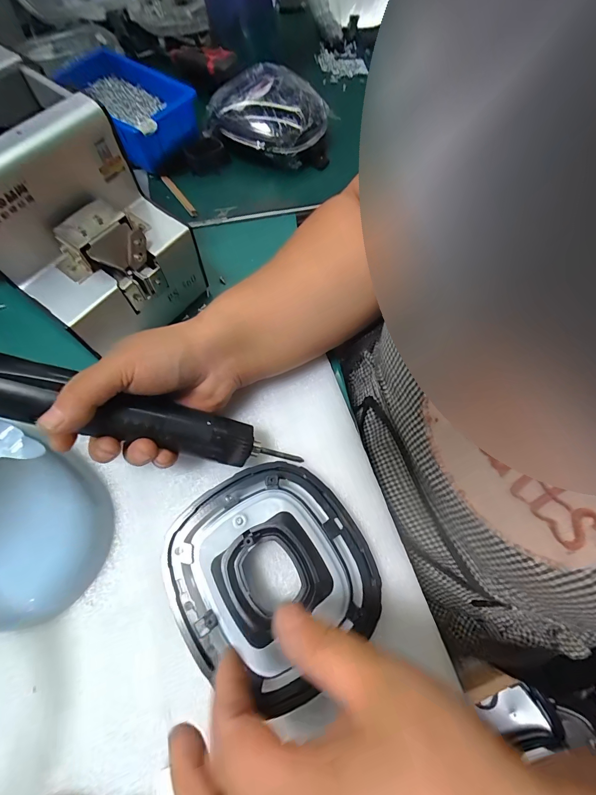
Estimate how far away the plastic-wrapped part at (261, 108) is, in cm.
39.9
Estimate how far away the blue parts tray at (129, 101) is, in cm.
39.3
